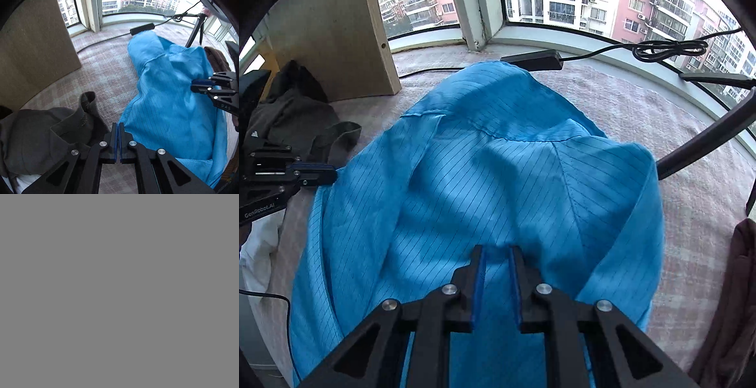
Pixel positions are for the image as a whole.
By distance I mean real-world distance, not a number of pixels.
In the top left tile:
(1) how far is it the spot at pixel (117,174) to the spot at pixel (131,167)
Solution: 0.021 meters
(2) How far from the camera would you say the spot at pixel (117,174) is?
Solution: 0.093 meters
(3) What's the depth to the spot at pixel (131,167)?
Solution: 0.097 meters
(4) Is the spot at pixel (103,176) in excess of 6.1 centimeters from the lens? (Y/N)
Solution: Y
